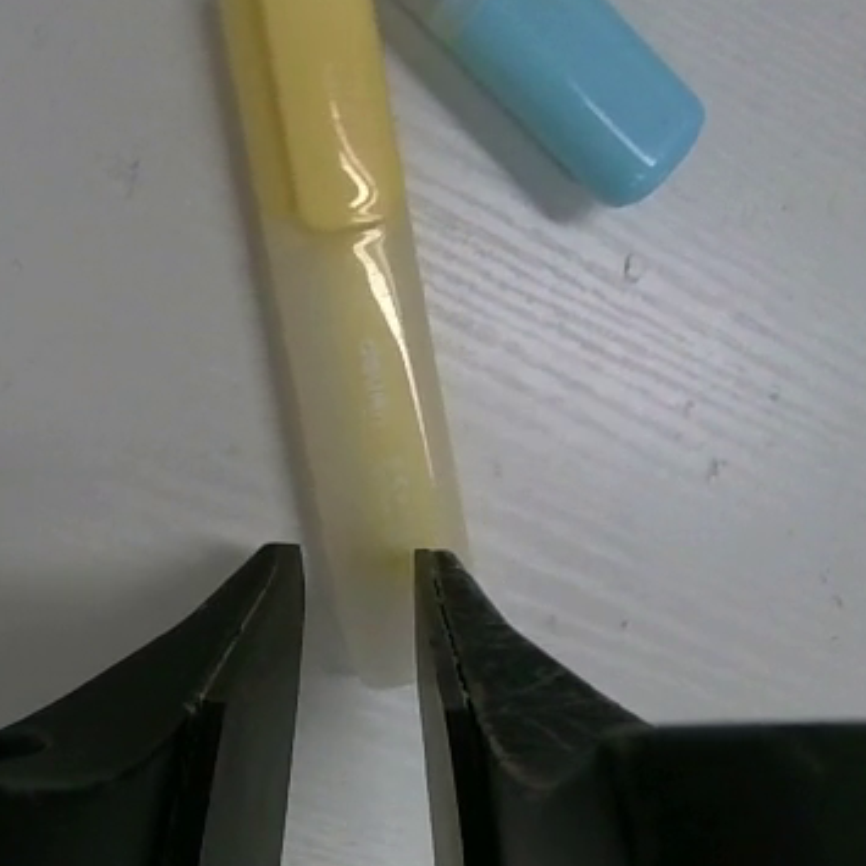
Query: What lateral offset do the fingertips have to make up to be aligned with the yellow highlighter seen at (301, 32)?
Result: 0.8 centimeters to the left.
Query: Say the depth of the yellow highlighter seen at (301, 32).
Result: 14.3 centimeters.
